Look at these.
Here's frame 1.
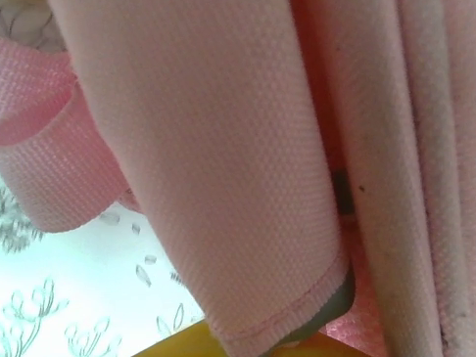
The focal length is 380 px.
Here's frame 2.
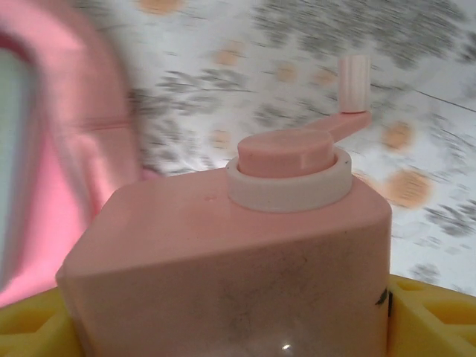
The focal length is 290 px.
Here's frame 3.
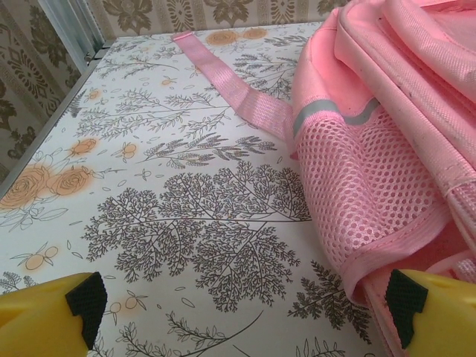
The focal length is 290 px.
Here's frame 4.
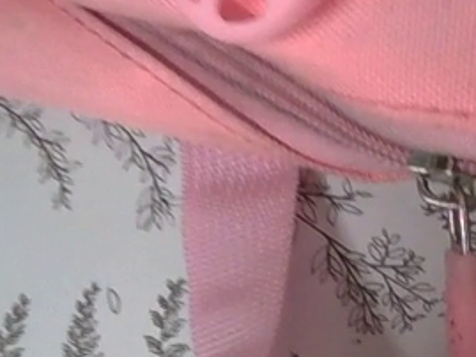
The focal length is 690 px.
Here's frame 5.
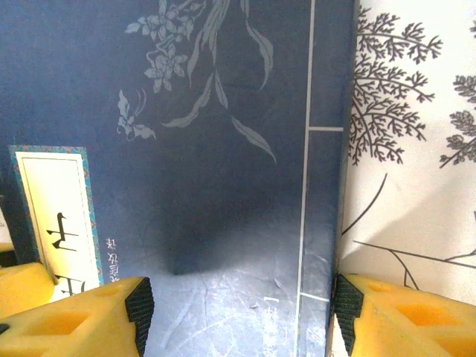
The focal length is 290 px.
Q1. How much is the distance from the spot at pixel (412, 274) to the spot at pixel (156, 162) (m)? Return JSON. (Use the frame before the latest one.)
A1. {"value_m": 0.058}

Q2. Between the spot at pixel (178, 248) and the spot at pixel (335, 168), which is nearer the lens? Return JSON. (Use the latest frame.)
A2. {"value": "spot at pixel (335, 168)"}

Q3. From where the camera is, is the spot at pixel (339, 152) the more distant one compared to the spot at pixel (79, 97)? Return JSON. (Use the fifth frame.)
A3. {"value": false}

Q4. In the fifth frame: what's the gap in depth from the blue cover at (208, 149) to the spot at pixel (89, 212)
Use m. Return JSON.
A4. {"value_m": 0.022}

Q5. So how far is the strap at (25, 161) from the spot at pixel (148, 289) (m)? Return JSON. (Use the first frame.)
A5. {"value_m": 0.066}

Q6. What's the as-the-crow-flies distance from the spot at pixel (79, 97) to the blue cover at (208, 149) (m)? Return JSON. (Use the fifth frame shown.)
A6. {"value_m": 0.052}

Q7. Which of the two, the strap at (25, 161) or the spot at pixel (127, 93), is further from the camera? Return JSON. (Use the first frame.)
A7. {"value": "strap at (25, 161)"}

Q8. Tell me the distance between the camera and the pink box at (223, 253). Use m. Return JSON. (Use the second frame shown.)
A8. {"value_m": 0.065}

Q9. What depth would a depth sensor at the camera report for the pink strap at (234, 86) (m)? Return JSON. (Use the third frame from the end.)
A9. {"value_m": 0.287}

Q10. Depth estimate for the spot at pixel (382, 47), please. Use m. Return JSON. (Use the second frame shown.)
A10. {"value_m": 0.205}

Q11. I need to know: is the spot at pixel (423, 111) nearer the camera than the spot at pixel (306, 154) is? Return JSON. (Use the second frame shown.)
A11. {"value": false}

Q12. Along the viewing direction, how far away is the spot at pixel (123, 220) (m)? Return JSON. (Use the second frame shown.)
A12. {"value_m": 0.082}

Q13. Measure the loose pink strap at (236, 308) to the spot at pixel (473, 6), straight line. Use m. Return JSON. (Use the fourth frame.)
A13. {"value_m": 0.069}

